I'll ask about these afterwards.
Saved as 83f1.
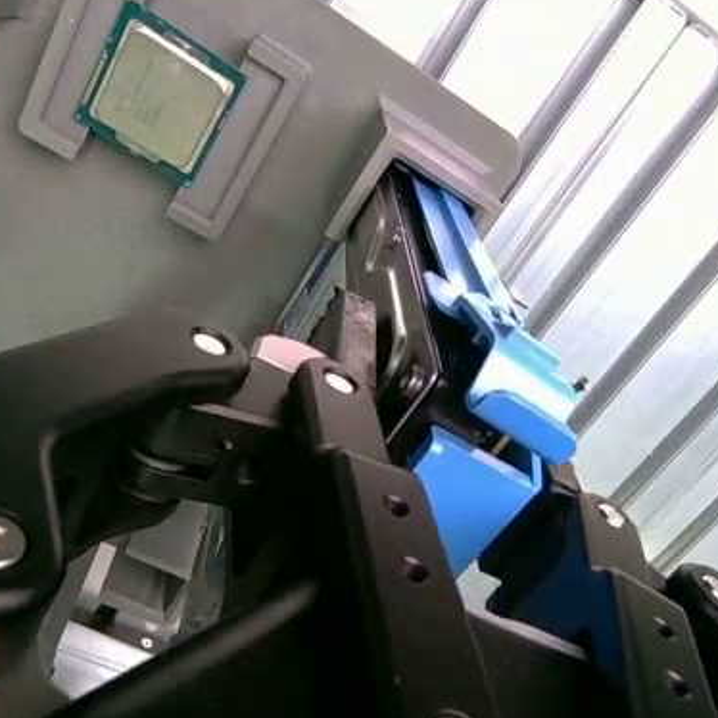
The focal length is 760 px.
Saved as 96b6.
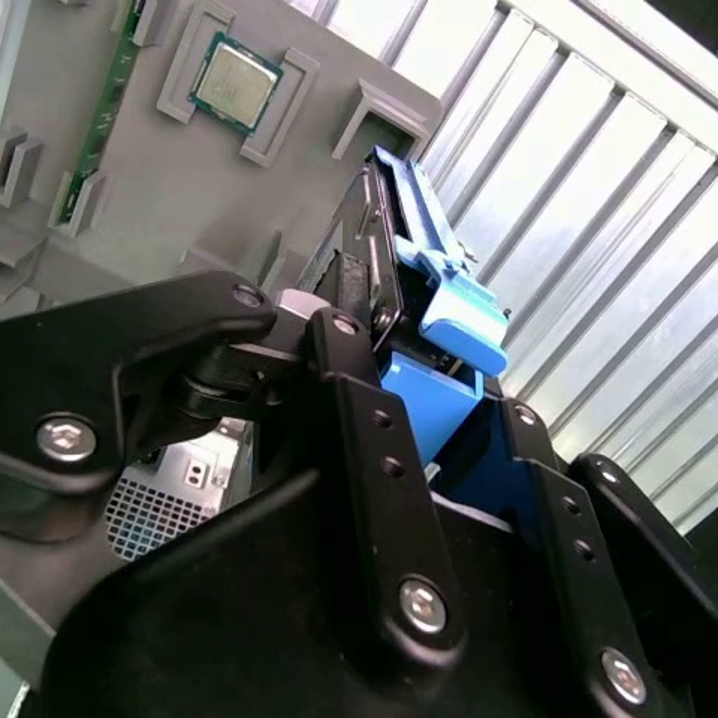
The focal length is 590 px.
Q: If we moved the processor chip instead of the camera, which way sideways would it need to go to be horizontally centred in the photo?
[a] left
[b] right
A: [b] right
